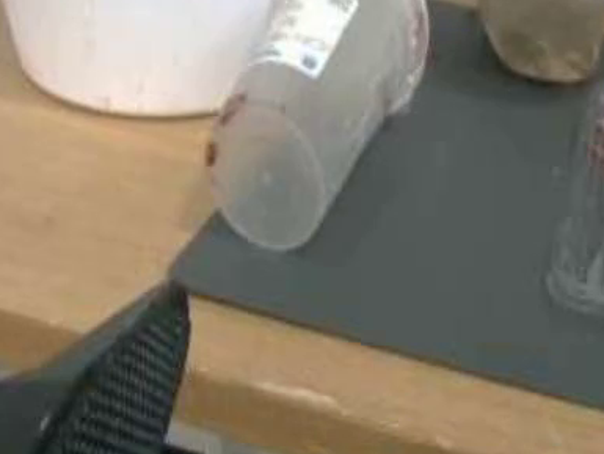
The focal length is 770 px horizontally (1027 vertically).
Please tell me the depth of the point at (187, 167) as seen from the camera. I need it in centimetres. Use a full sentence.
Measured from the camera, the point at (187, 167) is 43 cm away.

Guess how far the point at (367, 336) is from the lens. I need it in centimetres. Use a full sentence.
The z-distance from the camera to the point at (367, 336) is 31 cm.

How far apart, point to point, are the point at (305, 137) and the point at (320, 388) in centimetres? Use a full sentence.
A string stretched from the point at (305, 137) to the point at (320, 388) would measure 9 cm.

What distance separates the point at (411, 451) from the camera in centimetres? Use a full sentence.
The point at (411, 451) appears at a camera distance of 28 cm.

